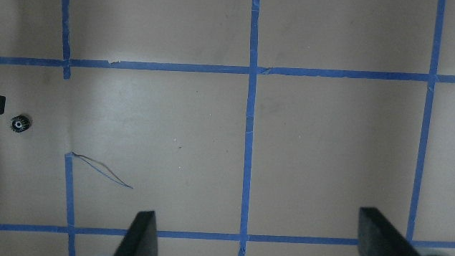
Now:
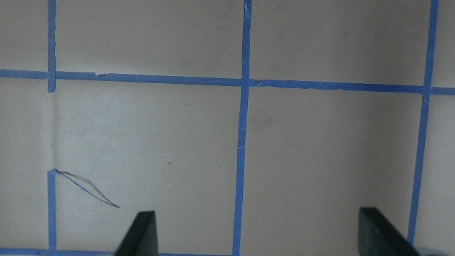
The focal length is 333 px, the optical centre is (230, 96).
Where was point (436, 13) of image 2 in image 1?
[444, 1]
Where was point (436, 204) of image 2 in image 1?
[437, 188]
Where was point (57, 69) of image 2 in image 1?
[72, 57]
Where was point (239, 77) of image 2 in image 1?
[247, 64]
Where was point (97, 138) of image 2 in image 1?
[111, 123]
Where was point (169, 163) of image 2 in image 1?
[180, 147]
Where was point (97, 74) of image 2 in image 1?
[109, 62]
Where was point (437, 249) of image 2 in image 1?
[437, 231]
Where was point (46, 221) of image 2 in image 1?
[64, 201]
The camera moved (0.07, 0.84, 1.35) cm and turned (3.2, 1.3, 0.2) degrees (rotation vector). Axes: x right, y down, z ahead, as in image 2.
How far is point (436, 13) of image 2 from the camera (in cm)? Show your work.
In image 1: (444, 1)
Lens distortion: small
Without the rotation = (444, 1) rotated by (-3.2, -1.3, -0.2) degrees = (430, 21)
Shift in y = 21 − 13 = 8 px, too small to triangulate
Depth ≈ 42.5 cm
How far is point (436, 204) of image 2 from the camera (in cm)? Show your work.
In image 1: (437, 188)
Lens distortion: small
Without the rotation = (437, 188) rotated by (-3.2, -1.3, -0.2) degrees = (430, 206)
Shift in x = 430 − 436 = -6 px, too small to triangulate
Depth ≈ 45.3 cm
